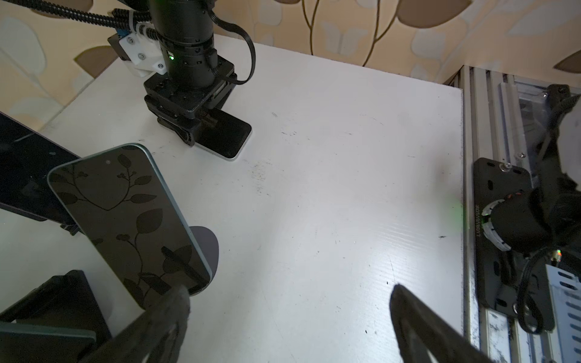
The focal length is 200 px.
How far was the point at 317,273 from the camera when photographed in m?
0.256

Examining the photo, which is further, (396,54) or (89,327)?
(396,54)

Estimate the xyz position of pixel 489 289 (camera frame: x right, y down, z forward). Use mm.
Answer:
(231, 117, 234)

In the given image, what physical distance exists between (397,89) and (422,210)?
22.6 centimetres

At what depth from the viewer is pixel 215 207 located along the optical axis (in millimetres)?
295

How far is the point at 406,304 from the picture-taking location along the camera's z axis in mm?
81

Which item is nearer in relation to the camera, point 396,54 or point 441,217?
point 441,217

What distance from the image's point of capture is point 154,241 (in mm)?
184

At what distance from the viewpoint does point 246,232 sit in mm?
279

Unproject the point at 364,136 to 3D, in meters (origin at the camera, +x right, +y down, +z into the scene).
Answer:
(0.126, -0.070, 0.342)

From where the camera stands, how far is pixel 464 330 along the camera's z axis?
9.02 inches

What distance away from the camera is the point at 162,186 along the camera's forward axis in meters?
0.174

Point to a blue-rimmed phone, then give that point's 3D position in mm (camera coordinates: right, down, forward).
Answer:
(126, 217), at (-140, 29, 173)

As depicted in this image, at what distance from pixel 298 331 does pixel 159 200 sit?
0.648ft

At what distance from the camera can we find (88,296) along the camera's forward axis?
0.245m

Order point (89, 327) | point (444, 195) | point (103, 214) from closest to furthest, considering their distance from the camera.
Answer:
point (103, 214) < point (89, 327) < point (444, 195)

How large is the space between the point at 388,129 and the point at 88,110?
552 millimetres

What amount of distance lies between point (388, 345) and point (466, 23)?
1.642ft
